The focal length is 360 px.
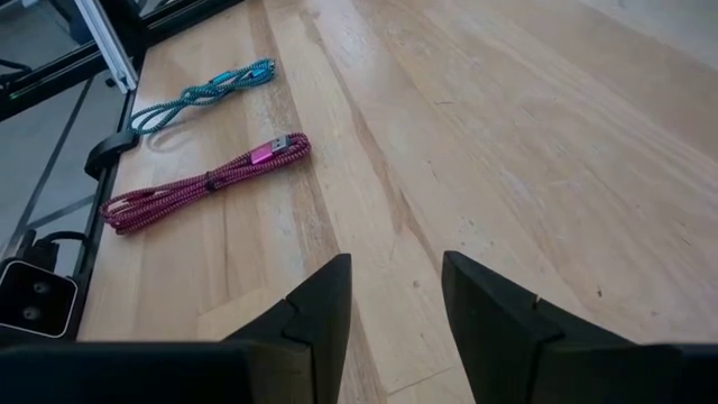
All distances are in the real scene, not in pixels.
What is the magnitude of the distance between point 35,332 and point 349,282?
23.1 cm

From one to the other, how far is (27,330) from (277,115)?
22.0 centimetres

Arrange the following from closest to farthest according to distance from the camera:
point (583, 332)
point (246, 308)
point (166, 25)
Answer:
point (583, 332), point (246, 308), point (166, 25)

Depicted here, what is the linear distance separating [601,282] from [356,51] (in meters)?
0.27

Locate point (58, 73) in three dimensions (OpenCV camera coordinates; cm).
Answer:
(-43.4, -18.9, 51.6)

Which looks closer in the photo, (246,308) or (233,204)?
(246,308)

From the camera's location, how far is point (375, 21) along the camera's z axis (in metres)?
0.36

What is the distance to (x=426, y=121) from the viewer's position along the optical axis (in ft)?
0.82

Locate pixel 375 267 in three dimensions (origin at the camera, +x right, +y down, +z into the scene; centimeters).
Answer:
(0.8, 3.4, 19.7)

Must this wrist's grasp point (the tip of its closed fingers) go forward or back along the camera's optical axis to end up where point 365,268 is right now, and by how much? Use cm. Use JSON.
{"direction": "forward", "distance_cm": 8.9}

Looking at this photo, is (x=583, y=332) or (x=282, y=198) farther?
(x=282, y=198)

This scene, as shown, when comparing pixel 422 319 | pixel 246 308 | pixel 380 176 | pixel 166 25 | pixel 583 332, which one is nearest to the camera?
pixel 583 332

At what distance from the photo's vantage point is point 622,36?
0.24m

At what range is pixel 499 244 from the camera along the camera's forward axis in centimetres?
18.2

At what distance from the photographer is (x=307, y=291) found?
0.08 m

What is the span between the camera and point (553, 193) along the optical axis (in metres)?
0.19

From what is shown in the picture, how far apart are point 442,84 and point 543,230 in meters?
0.14

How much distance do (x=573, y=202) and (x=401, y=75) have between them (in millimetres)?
168

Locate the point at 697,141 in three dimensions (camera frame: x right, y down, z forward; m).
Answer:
(0.170, -0.032, 0.181)

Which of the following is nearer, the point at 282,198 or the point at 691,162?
the point at 691,162

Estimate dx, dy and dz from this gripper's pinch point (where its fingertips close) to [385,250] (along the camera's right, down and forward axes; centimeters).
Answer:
(0.3, 0.7, 9.2)

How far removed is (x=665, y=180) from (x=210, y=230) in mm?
268

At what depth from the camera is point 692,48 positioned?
0.21m

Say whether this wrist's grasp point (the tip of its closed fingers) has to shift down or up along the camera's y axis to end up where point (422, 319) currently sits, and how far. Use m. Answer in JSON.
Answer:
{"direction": "down", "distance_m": 0.036}

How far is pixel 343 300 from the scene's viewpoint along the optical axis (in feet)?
0.28

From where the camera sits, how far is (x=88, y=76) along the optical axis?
51.9cm

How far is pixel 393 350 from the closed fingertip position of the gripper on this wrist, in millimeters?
77
